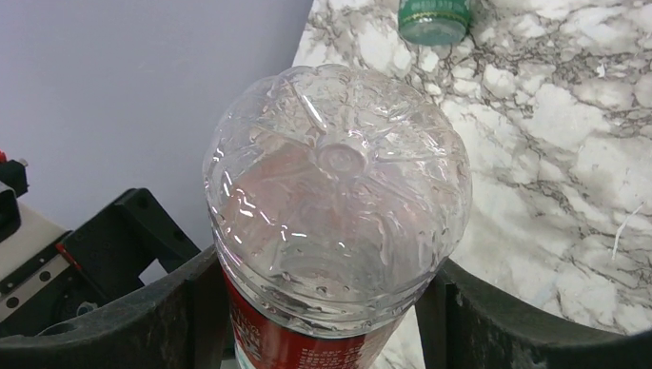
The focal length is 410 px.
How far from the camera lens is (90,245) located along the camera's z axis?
26.2 centimetres

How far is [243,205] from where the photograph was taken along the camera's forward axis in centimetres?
9.2

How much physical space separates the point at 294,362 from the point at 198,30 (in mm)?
618

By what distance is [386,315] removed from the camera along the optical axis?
9.9 cm

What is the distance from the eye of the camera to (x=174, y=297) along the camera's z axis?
94mm

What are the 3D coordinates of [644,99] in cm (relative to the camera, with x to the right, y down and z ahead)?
(21.2, -5.7, 26.5)

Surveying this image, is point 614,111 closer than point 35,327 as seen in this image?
No

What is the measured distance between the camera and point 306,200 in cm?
9.2

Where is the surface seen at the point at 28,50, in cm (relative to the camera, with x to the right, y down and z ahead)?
(-39.2, -17.6, 55.6)

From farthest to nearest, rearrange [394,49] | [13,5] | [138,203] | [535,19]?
[13,5], [394,49], [535,19], [138,203]

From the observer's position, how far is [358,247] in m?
0.089

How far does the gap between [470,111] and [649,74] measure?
0.140m

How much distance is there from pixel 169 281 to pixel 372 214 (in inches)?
2.16

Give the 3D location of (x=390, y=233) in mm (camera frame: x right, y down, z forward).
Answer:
(14, 11, 90)

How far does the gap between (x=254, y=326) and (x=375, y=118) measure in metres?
0.063

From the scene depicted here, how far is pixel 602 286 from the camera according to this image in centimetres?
27.3

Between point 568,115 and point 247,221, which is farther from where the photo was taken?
point 568,115

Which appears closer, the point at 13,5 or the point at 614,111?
the point at 614,111

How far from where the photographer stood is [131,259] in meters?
0.279

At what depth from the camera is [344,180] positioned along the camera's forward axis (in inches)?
3.67

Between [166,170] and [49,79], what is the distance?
0.210 meters

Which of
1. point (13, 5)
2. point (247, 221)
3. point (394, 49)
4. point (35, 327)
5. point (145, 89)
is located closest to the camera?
point (247, 221)

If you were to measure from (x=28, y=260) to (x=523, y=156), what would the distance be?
0.353 meters
